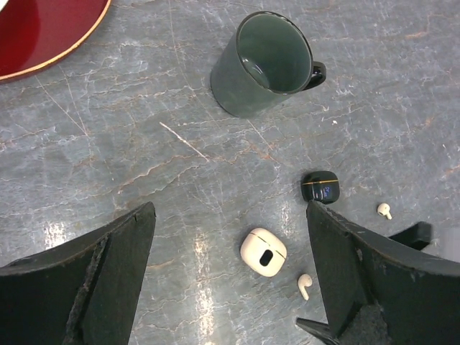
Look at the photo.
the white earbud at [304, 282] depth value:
0.343 m.
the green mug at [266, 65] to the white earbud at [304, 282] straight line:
0.272 m.
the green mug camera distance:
0.350 m.
